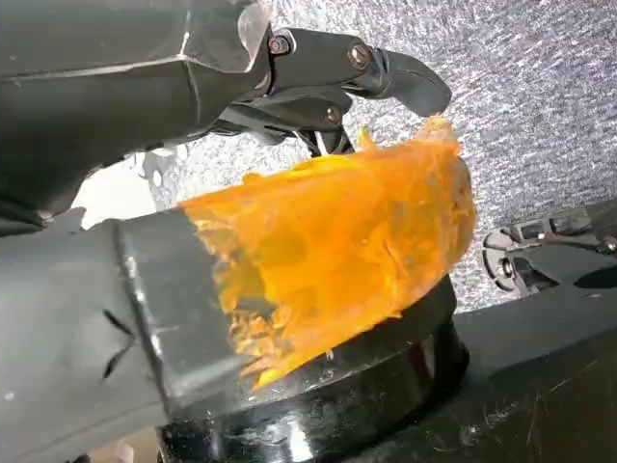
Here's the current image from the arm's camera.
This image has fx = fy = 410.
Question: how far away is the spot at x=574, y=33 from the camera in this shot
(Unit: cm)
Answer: 31.4 cm

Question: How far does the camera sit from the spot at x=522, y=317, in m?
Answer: 0.133 m

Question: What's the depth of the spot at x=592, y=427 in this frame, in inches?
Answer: 3.7 in

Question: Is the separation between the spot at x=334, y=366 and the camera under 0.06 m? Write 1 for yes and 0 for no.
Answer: 0

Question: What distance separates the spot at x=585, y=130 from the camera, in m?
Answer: 0.320 m

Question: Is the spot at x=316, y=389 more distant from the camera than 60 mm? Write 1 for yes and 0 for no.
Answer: 1

